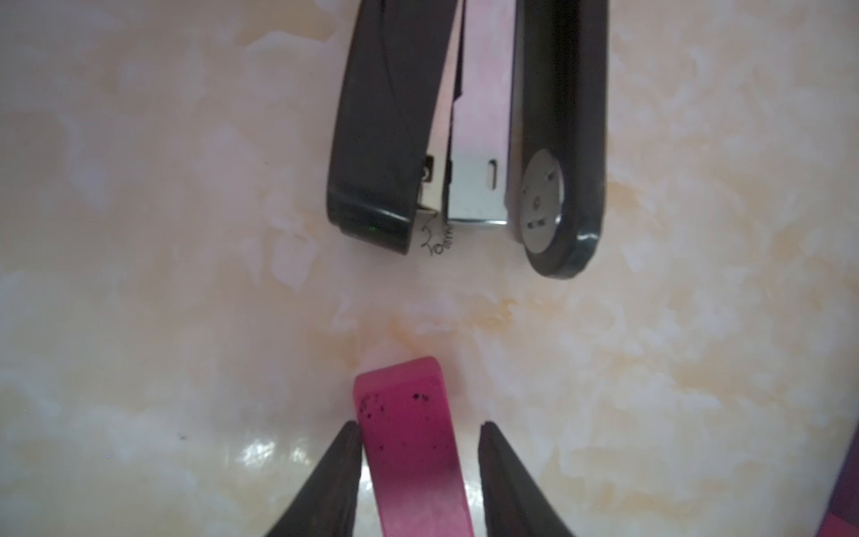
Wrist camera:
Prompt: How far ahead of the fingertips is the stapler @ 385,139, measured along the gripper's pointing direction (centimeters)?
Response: 2.0

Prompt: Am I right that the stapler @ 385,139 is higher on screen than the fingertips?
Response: yes

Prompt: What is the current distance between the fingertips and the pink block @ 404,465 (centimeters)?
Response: 0.9

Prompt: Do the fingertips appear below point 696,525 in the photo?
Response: no

